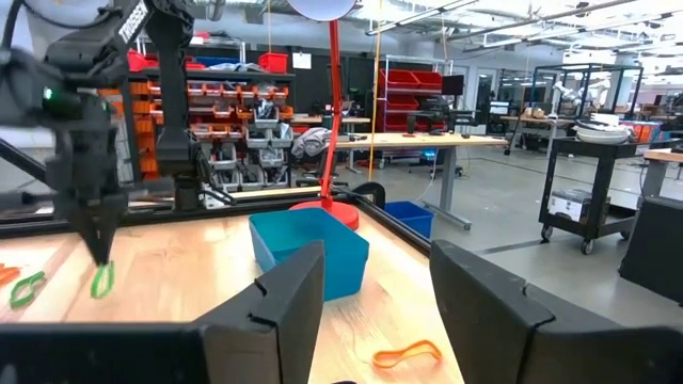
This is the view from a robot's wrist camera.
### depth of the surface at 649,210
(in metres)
It's 2.02m away.

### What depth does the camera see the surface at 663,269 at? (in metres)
It's about 1.96m away.

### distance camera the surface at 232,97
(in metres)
I'd say 2.25m.

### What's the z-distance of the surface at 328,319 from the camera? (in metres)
Somewhere near 0.40m.

